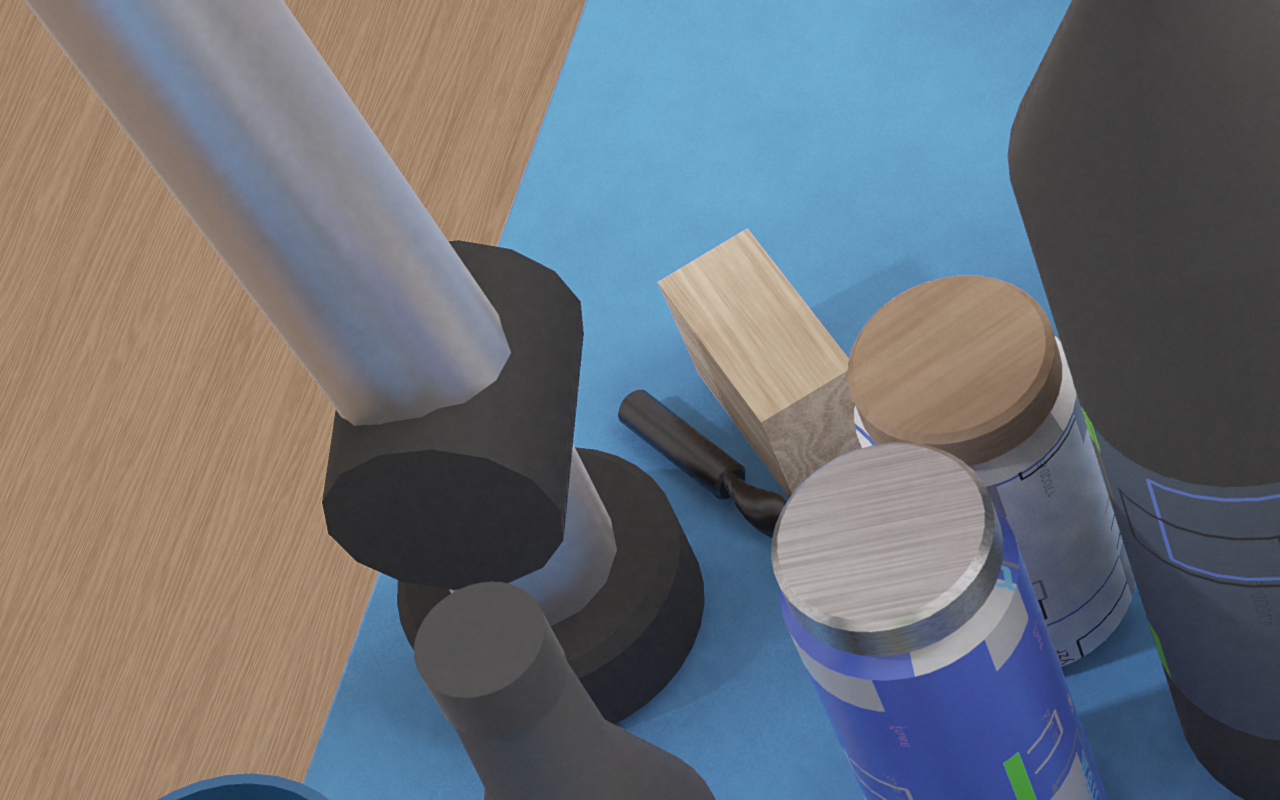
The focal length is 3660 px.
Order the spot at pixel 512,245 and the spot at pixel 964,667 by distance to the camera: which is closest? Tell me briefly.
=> The nearer one is the spot at pixel 964,667.
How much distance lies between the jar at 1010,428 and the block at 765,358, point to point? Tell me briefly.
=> Close to 137 mm.
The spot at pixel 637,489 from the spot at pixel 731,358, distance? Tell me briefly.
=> Somewhere around 47 mm.
